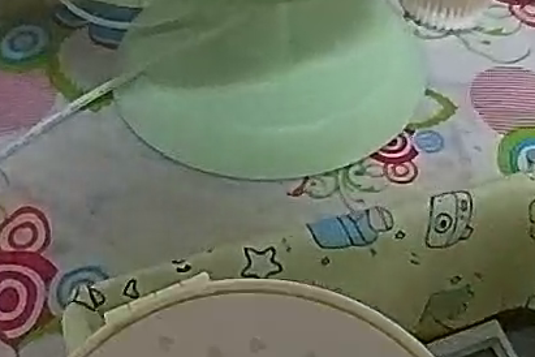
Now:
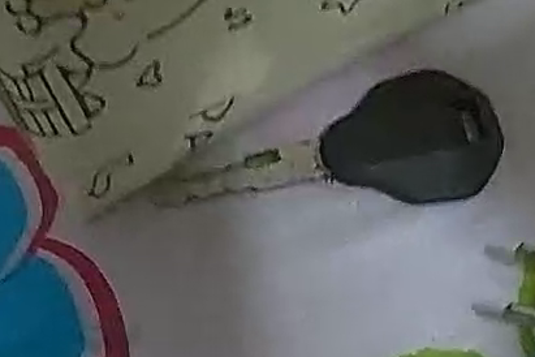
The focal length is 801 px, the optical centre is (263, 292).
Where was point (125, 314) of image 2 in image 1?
out of view
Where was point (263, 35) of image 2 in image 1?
out of view
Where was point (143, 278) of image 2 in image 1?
out of view
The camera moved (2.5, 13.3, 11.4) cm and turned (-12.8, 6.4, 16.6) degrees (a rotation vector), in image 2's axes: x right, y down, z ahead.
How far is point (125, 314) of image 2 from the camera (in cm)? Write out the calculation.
In image 1: out of view, so can't triangulate
Depth ≈ 15.8 cm
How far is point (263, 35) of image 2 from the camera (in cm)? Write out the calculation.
In image 1: out of view, so can't triangulate
Depth ≈ 13.7 cm
